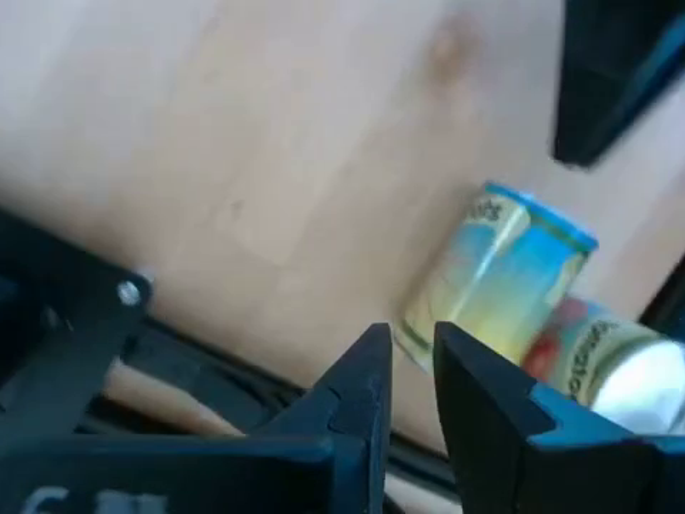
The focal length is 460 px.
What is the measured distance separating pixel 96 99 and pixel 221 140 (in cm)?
6.0

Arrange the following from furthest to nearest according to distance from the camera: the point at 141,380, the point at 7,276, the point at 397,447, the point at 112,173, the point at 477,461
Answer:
1. the point at 397,447
2. the point at 141,380
3. the point at 112,173
4. the point at 7,276
5. the point at 477,461

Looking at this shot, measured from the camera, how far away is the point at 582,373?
20.9 cm

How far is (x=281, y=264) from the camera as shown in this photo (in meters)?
0.262

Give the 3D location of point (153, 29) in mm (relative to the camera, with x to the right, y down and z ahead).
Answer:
(-89, -108, 223)

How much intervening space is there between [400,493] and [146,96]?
278 millimetres

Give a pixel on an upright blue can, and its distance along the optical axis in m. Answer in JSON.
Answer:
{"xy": [510, 279], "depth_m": 0.217}

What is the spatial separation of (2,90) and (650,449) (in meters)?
0.273

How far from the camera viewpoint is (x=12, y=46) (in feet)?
0.705

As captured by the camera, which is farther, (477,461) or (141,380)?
(141,380)

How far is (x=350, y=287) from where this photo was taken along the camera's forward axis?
0.894 ft

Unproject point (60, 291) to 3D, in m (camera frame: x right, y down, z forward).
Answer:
(-0.130, 0.016, 0.218)

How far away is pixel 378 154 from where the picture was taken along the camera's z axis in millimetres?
256

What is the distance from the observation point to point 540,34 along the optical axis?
255 mm

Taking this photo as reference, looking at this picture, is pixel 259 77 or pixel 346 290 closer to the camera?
pixel 259 77

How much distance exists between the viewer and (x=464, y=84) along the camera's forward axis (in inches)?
10.02

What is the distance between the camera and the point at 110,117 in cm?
22.9

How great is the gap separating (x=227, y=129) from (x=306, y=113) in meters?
0.041
